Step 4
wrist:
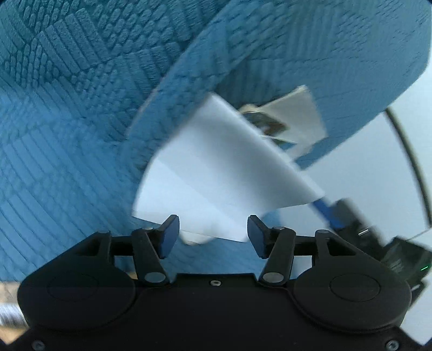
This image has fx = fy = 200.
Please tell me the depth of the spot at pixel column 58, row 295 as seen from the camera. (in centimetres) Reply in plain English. It's about 3.9 cm away.
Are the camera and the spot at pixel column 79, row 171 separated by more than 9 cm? yes
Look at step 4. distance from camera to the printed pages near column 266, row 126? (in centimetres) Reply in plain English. 24.7 cm or so.
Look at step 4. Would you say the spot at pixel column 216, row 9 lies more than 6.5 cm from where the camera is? yes
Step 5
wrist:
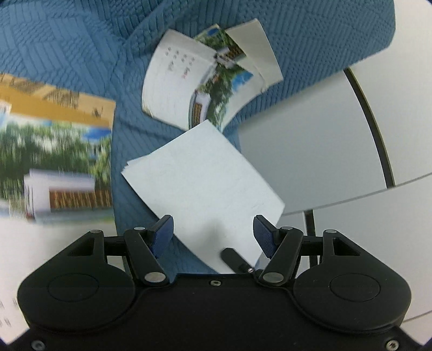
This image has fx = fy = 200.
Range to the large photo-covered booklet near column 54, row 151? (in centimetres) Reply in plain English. 12.6 cm from the camera.
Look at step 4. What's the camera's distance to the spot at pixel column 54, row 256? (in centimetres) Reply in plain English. 14.0 cm from the camera.
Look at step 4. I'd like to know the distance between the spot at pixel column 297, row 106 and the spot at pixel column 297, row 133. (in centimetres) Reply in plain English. It comes to 5.8 cm.
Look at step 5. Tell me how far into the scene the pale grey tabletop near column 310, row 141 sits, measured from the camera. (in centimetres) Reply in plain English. 50.6 cm or so.
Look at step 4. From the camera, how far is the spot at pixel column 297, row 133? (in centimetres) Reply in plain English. About 27.4 cm.
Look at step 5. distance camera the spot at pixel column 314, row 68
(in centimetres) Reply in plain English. It's roughly 37.9 cm from the lens.
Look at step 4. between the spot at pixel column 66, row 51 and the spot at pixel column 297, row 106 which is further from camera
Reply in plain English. The spot at pixel column 297, row 106, by depth.
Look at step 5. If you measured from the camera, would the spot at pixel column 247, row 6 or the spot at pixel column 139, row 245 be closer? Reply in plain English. Pretty sure it's the spot at pixel column 139, row 245.
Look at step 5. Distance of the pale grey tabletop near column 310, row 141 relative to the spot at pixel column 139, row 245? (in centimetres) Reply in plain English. I get 53.7 cm.
